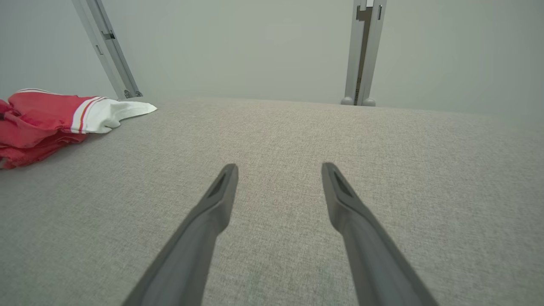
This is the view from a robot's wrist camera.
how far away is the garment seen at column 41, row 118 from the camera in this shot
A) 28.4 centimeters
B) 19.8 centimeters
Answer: A)
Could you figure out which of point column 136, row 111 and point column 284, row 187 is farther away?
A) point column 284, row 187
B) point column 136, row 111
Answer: B)
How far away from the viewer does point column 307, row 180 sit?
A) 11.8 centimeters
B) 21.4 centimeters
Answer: B)
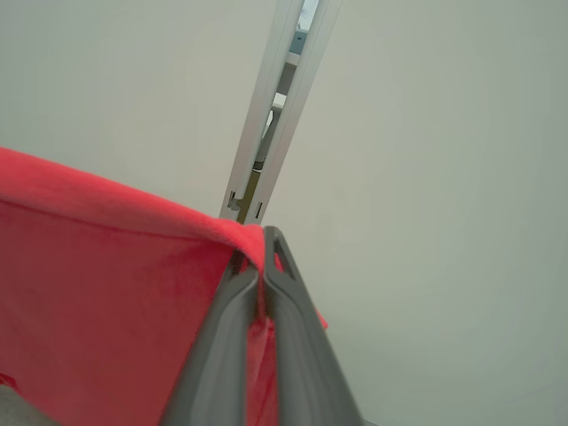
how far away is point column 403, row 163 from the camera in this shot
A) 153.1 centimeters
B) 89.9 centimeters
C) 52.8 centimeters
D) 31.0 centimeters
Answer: C)
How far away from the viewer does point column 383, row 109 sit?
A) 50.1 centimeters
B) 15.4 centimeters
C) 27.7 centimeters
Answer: A)
